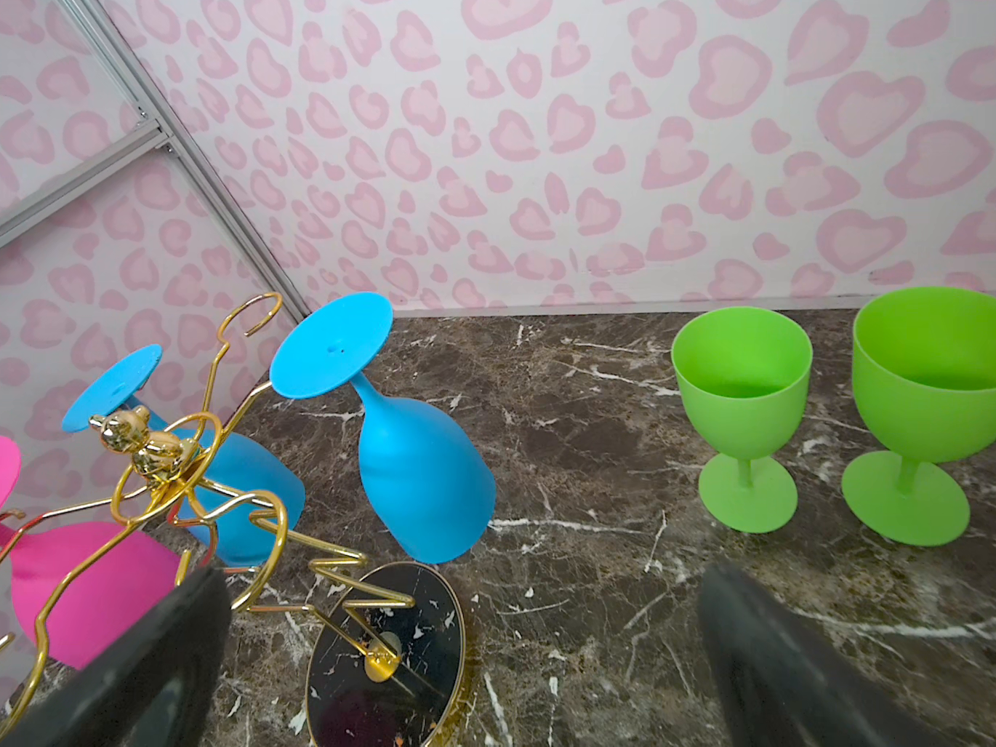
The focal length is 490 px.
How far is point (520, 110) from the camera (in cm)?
56.9
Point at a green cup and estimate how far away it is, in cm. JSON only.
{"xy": [743, 351], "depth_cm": 37.1}
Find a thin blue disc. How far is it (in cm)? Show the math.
Location: (336, 342)
Opposite edges: (275, 389), (389, 301)
Size in pixels = sqrt((389 - 275)^2 + (389 - 301)^2) = 144 px
Actual size ≈ 7.8 cm
Depth = focal length * actual size / size in pixels = 490 * 7.8 / 144 = 26.5 cm
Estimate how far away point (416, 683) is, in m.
0.404
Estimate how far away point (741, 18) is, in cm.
43.5
